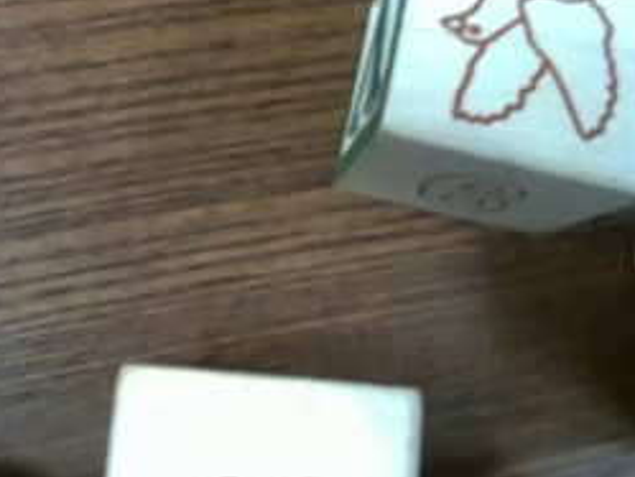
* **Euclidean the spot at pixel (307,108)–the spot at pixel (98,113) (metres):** 0.029
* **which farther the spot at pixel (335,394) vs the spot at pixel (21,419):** spot at pixel (21,419)
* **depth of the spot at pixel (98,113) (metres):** 0.114
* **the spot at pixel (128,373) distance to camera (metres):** 0.080
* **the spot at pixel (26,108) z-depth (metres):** 0.112
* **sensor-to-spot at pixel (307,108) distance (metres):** 0.118
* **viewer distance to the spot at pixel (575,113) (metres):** 0.091
